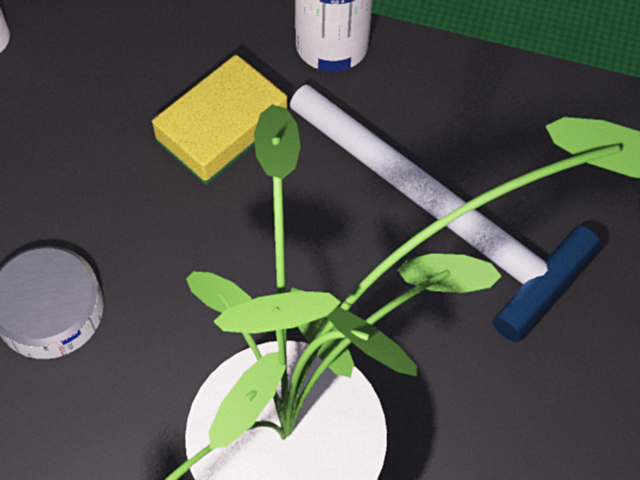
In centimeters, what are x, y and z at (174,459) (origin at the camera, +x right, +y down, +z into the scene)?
(-10.9, 16.4, 80.2)

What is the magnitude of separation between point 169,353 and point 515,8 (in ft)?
4.932

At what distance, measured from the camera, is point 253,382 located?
56.8cm

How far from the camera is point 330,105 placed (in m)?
0.924

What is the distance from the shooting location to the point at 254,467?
682 mm

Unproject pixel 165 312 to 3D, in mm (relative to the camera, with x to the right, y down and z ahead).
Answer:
(-124, 58, 857)

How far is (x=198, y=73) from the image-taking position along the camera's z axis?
96.7 centimetres

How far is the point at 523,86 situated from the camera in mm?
966

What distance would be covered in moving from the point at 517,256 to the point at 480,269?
0.286m

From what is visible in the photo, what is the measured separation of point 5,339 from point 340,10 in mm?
377

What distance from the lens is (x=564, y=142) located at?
0.473m

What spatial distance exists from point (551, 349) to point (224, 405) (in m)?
0.370

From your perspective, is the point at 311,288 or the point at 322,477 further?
the point at 311,288

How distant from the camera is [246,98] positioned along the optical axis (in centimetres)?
91.5

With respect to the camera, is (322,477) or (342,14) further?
(342,14)

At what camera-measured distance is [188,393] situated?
826 mm

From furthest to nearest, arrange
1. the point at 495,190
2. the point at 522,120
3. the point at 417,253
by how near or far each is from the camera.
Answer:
the point at 522,120 → the point at 417,253 → the point at 495,190
